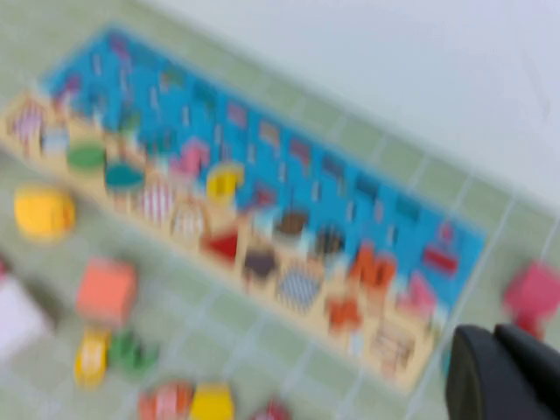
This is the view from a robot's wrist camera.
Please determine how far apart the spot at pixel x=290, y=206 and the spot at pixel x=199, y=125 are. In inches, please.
~4.6 inches
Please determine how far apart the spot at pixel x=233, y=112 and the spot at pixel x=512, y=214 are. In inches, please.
~11.5 inches
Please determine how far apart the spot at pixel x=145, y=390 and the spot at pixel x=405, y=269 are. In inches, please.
~9.6 inches
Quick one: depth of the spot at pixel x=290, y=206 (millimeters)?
~486 millimeters
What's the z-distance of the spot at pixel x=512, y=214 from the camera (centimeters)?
~52.2 centimeters
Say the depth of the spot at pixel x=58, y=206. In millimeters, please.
~428 millimeters
